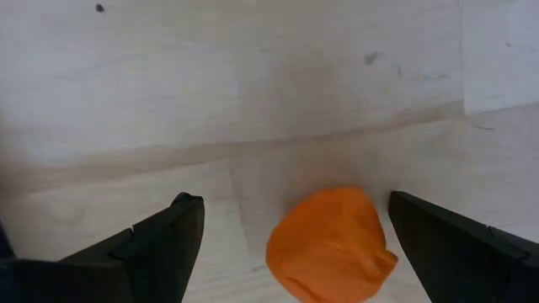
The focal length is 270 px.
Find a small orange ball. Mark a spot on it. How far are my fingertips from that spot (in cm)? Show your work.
Where the fingertips would meet: pixel (296, 201), depth ≈ 11.0 cm
Small orange ball: pixel (331, 244), depth ≈ 8.8 cm
Forward = object depth − fingertip depth = 8.8 − 11.0 = -2.2 cm
Right of the fingertips ≈ 0.9 cm
Down from the fingertips ≈ 1.0 cm
Straight-line distance = √(forward² + right² + down²) = √((-2.2)² + 0.9² + 1.0²) = 2.6 cm
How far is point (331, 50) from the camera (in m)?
0.10
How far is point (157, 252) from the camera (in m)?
0.07
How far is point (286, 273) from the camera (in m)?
0.09
